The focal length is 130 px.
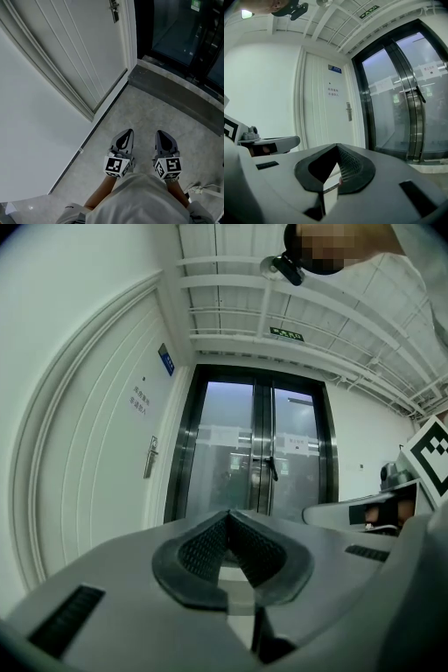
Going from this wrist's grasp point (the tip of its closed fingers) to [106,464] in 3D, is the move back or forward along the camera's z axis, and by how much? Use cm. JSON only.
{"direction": "forward", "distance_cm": 44.1}

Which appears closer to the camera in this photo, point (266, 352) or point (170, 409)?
point (170, 409)

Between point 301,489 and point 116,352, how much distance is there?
1891 mm

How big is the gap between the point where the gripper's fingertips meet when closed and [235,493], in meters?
1.295

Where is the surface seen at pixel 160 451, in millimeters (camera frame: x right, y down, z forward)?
(-541, 26, 1064)

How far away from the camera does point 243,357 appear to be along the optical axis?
5.401 ft

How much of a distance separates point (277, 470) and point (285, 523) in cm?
141.3

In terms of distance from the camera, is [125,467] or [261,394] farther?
[261,394]

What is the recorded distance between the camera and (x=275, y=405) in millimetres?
1541

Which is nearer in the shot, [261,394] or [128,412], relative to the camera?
[128,412]

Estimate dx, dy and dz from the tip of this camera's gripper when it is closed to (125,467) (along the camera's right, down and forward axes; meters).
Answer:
(-0.608, 0.068, 0.585)

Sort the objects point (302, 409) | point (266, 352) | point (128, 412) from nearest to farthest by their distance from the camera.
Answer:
point (128, 412) → point (266, 352) → point (302, 409)

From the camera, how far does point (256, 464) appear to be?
4.511 ft

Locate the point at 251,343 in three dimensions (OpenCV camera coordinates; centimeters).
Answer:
(31.3, -119.1, 125.6)

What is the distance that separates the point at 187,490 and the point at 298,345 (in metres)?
2.032

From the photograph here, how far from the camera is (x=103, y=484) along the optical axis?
51.9cm

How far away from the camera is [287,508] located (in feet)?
4.157

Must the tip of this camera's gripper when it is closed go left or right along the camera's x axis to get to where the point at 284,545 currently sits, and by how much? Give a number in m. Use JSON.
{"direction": "right", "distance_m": 0.021}

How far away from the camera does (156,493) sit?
0.996 metres

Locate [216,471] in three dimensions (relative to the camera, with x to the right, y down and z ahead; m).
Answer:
(-0.080, 0.248, 1.394)

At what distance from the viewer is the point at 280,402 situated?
1566mm

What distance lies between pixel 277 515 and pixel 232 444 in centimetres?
89.6

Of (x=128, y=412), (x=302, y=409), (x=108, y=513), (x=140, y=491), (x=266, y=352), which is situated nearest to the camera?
(x=108, y=513)

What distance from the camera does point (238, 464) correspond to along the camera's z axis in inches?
55.10

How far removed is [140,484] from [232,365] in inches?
68.27

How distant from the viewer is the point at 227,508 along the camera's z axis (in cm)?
129.7

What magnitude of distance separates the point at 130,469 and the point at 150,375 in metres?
0.665
